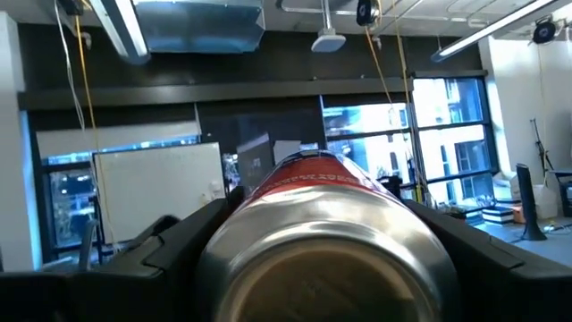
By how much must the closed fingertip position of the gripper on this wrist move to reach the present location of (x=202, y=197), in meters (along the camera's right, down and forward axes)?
(-0.940, 0.360, 2.904)

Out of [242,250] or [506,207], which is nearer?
[242,250]

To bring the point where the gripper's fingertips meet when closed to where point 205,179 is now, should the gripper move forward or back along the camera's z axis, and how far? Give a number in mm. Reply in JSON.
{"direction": "forward", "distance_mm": 2927}

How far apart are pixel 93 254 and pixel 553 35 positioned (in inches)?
226.03

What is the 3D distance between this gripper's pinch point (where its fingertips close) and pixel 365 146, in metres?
3.736

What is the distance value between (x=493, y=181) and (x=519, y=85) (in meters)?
1.388

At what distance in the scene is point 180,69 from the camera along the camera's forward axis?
10.318ft

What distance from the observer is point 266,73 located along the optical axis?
340.6cm

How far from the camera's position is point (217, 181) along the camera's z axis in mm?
3074

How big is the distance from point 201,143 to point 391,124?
2425 millimetres

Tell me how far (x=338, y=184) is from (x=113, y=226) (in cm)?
326.1

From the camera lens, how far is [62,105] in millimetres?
2842

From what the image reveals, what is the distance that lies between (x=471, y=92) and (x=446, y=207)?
2395 millimetres

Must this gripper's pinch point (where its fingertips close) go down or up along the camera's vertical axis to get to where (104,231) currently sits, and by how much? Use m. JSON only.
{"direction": "down", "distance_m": 0.655}

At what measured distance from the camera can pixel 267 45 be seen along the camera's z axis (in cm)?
343.3

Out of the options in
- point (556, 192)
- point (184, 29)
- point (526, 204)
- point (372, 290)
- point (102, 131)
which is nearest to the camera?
point (372, 290)

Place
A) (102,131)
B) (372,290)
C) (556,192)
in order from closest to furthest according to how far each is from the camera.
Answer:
1. (372,290)
2. (102,131)
3. (556,192)

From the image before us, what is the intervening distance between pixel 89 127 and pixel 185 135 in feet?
3.095

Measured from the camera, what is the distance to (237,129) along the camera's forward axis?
332.8 centimetres

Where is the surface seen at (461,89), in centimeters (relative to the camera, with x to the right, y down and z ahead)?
(245.3, -102.3, 415.7)

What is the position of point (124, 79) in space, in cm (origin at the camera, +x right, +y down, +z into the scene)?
(-173.7, -84.8, 298.8)

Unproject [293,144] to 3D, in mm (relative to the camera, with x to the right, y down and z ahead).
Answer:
(21, -180, 3205)

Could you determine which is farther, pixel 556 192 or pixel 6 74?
pixel 556 192

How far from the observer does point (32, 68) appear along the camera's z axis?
2790 mm

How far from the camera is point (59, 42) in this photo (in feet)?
9.371

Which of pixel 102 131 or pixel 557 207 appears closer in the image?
pixel 102 131

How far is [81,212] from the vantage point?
296.3cm
